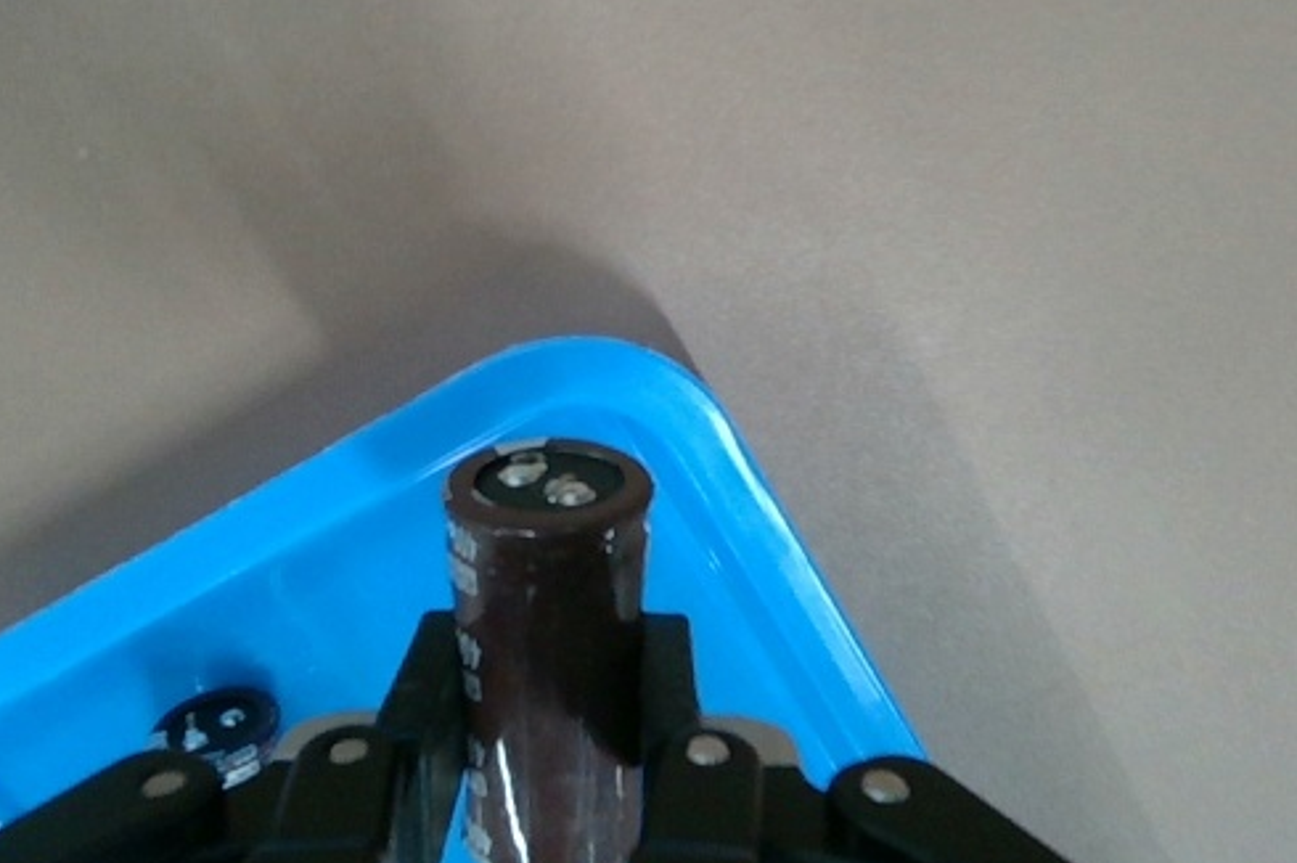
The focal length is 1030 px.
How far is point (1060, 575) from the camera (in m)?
0.258
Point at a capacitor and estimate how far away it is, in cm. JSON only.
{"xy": [546, 694], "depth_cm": 14.2}
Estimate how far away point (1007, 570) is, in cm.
25.7
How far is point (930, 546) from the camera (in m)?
0.255
